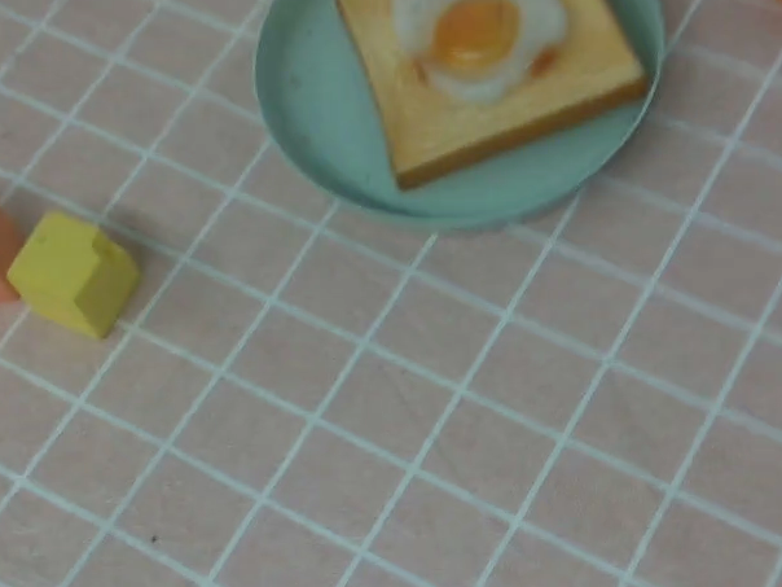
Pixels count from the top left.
> What would you say the width of the yellow block at (71, 275) is (centimetres)?
5 cm
> I want to know how far the yellow block at (71, 275) is from the fried egg at (480, 18).
A: 31 cm
B: 21 cm
C: 69 cm
D: 46 cm
B
